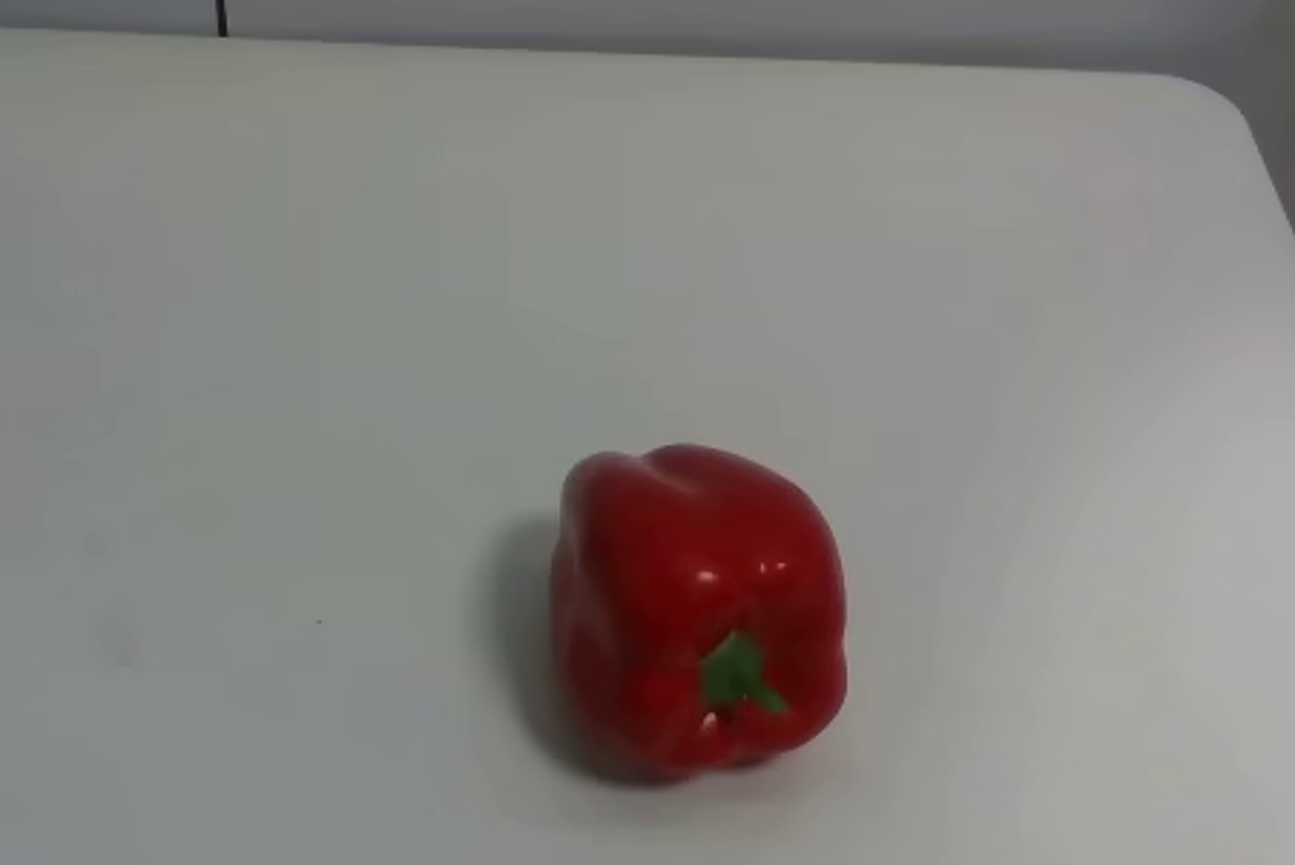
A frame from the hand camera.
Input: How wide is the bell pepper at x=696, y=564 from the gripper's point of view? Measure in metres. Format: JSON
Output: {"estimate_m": 0.074}
